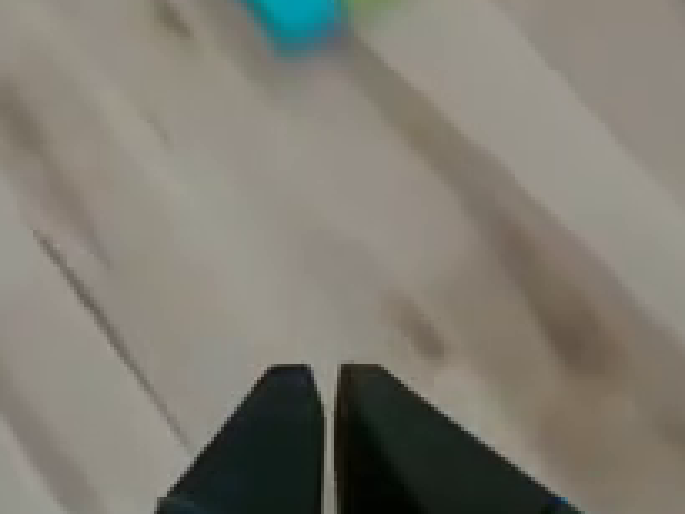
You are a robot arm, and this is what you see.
(1) Depth reading at the spot at 108,141? [cm]
Solution: Approx. 37.4 cm
(2) what depth is the spot at 61,312 at
[cm]
Solution: Approx. 36.1 cm
(3) Could you estimate how far the spot at 55,105 is from the camera? [cm]
Solution: Approx. 37.7 cm
(4) Please compute the straight-line distance between the spot at 108,141 and the spot at 679,151. [cm]
Solution: Approx. 19.4 cm
(5) What is the depth value of the spot at 569,28? [cm]
Solution: Approx. 38.3 cm
(6) From the camera, how far is the spot at 679,151? [cm]
Solution: Approx. 37.3 cm
